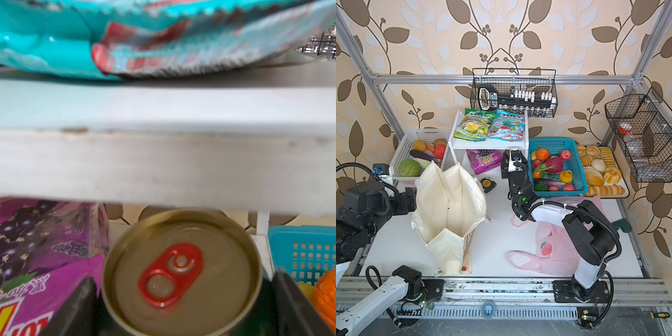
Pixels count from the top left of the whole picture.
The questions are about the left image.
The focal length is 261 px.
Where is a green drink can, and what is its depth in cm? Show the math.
Location: (182, 279)
Endpoints: (102, 296), (272, 296)
Size in pixels = 272 - 102 = 170 px
True size ≈ 5.4 cm
Distance = focal length * true size / size in pixels = 261 * 5.4 / 170 = 8.3 cm
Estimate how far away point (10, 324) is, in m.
0.121
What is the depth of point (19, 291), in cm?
13.7
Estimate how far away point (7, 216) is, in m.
0.191
